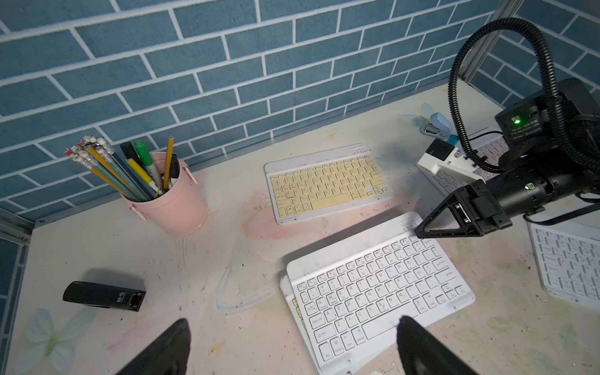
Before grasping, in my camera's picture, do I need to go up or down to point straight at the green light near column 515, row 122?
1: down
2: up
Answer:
2
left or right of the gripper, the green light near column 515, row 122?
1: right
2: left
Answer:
1
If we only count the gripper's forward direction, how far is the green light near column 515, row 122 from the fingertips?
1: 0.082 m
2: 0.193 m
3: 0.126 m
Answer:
2
